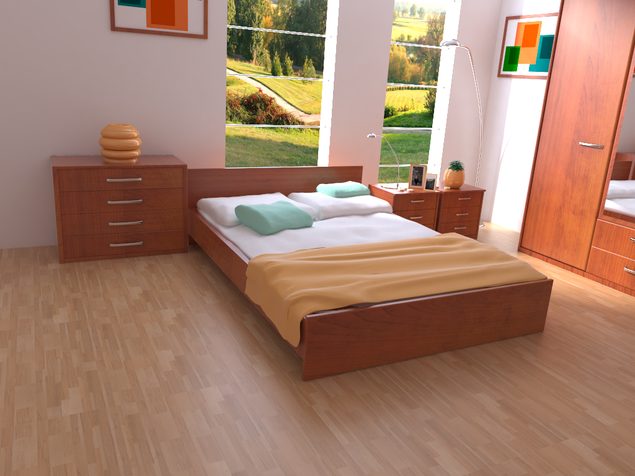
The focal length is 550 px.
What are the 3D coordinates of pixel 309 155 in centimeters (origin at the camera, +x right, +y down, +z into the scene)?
(-9, -101, 674)

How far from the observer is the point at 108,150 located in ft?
11.6

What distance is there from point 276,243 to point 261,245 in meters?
0.11

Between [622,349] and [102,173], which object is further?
[102,173]

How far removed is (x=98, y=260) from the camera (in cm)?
358

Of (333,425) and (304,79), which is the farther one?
(304,79)

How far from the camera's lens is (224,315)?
9.49ft

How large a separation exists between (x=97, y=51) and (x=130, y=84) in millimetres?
284

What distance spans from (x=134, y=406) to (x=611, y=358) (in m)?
2.22

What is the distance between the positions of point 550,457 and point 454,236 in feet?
5.46

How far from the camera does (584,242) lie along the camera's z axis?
384 centimetres

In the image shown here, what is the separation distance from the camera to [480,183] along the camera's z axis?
211 inches

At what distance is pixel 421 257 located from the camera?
2945 mm

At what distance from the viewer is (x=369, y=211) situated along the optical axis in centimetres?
391

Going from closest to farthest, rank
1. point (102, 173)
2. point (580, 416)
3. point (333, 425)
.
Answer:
point (333, 425)
point (580, 416)
point (102, 173)

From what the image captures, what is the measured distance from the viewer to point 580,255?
388cm

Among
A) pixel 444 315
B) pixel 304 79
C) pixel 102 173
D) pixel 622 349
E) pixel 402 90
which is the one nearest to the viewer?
pixel 444 315

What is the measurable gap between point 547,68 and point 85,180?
3.68 meters

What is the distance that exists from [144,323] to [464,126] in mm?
3592

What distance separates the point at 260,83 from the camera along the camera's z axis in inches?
247

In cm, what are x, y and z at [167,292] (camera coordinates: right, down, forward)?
(-86, 31, 315)

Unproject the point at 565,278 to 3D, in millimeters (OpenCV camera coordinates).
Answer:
(1721, 281, 3811)

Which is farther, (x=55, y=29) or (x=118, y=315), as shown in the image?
(x=55, y=29)
